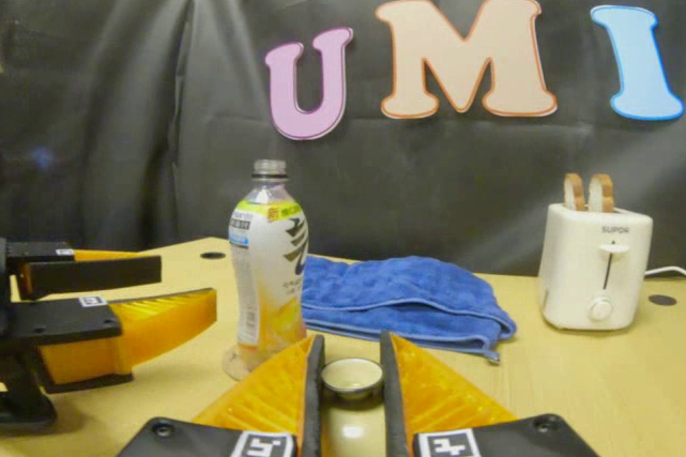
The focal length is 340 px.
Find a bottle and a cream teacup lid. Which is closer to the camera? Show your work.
Bottle: pixel (267, 268), depth ~ 25.1 cm
Cream teacup lid: pixel (352, 433), depth ~ 8.8 cm
Comparison: 8.8 < 25.1
Closer to the camera: cream teacup lid
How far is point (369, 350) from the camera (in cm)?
34.2
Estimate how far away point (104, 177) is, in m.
0.803
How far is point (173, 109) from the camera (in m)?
1.004
